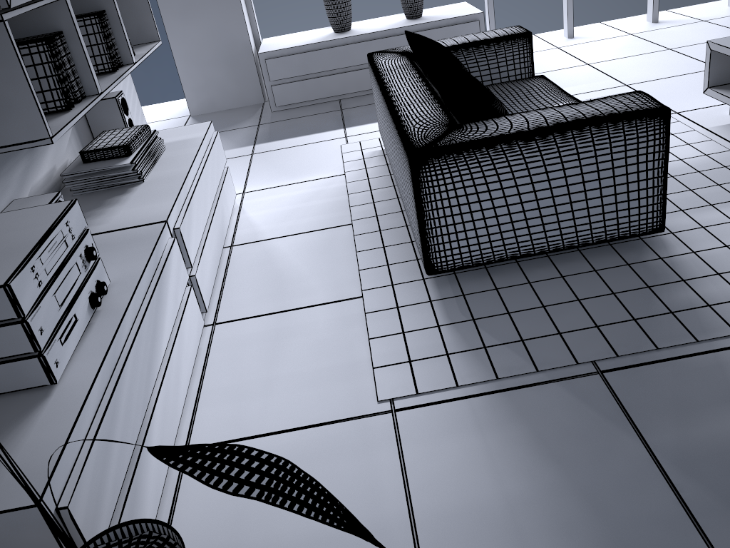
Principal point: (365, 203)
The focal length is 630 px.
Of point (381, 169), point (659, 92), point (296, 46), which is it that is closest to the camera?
point (381, 169)

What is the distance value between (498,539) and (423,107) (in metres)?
1.55

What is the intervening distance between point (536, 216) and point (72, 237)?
58.0 inches

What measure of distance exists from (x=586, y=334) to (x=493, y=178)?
58cm

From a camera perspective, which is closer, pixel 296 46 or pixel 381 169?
pixel 381 169

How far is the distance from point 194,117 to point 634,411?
13.5 feet

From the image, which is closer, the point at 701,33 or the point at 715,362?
the point at 715,362

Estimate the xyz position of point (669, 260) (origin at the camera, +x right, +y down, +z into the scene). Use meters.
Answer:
(1.08, 0.20, 2.23)

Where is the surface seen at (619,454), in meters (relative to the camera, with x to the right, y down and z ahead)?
(0.63, 0.62, 1.55)

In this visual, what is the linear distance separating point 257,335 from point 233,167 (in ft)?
5.84

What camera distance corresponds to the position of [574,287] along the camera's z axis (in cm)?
218

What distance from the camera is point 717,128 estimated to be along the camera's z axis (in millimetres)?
3178

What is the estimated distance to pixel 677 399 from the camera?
1671 millimetres

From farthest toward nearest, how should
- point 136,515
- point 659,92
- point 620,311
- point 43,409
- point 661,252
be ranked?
point 659,92 > point 661,252 > point 620,311 > point 136,515 > point 43,409

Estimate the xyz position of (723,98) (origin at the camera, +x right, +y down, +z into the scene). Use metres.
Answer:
(1.81, -0.53, 3.17)

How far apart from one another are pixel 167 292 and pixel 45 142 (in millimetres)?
627

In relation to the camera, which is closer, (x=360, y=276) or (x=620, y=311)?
(x=620, y=311)

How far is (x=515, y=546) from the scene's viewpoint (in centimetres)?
138

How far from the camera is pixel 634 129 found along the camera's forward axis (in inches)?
82.2

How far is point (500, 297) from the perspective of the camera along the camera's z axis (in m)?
2.20

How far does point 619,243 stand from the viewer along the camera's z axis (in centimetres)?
238

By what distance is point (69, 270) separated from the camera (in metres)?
1.57

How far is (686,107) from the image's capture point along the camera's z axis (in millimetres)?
3493
